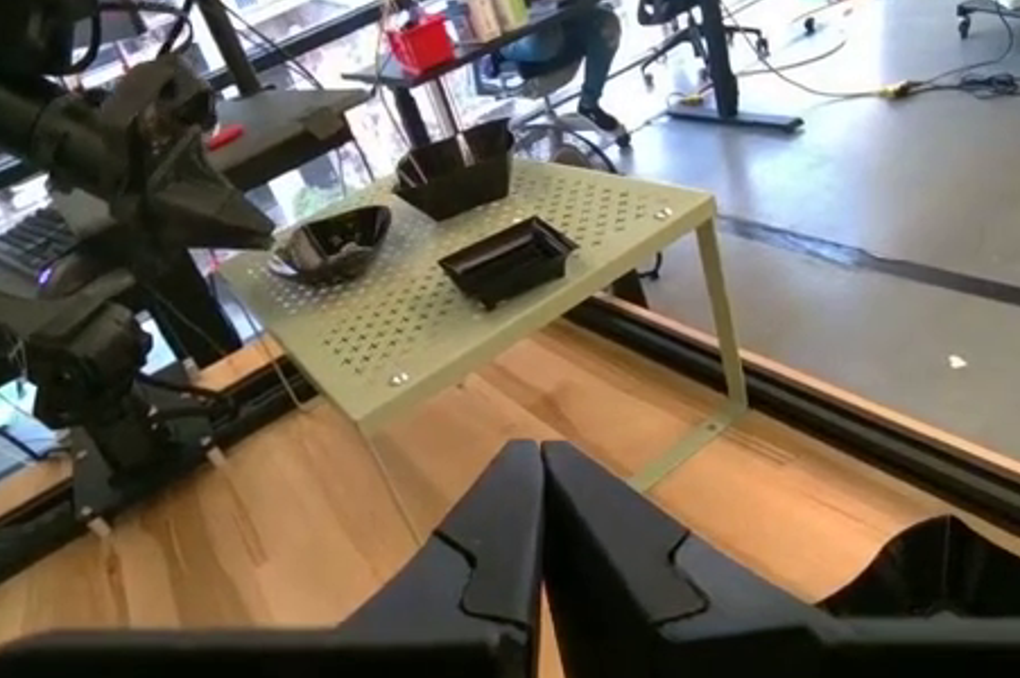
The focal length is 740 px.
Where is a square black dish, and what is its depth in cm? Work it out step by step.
Pixel: (496, 270)
Endpoints: (459, 286), (566, 237)
Size in pixels = √((566 - 459)² + (286 - 237)²) = 118 px
Real size ≈ 6.1 cm
Depth = focal length · real size / size in pixels = 740 · 6.1 / 118 = 38.3 cm
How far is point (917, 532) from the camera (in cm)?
32.3
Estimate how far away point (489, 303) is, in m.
0.373
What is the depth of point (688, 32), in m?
3.471
